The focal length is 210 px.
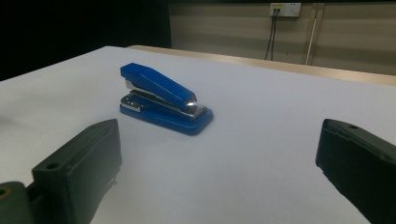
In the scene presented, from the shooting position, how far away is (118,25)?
102.4cm

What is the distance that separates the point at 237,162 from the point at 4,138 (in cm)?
29.2

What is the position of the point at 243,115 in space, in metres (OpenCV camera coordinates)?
(0.058, 0.004, 0.271)

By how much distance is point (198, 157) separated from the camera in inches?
8.38

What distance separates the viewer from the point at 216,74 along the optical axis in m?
0.39

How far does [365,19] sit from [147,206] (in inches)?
57.87

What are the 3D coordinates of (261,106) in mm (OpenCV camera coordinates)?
(86, -7, 286)

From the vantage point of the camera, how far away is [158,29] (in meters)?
1.27

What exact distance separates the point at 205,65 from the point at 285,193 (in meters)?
0.31

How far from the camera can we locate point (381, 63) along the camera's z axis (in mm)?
1181

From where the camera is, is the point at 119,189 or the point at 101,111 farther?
the point at 101,111

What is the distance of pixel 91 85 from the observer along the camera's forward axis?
0.39 metres

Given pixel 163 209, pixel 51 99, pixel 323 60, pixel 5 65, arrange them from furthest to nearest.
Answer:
pixel 323 60 → pixel 5 65 → pixel 51 99 → pixel 163 209

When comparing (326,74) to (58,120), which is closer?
(58,120)

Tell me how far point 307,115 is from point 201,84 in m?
0.17

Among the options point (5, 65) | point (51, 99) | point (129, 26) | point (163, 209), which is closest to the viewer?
point (163, 209)

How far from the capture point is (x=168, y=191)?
0.18 meters

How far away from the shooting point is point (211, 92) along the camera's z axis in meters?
0.33

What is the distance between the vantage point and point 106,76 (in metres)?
0.42

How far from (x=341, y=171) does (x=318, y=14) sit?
56.73 inches

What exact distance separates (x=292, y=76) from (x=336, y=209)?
0.805 feet

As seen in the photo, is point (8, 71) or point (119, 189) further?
point (8, 71)

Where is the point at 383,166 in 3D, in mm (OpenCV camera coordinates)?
(55, 16, 62)
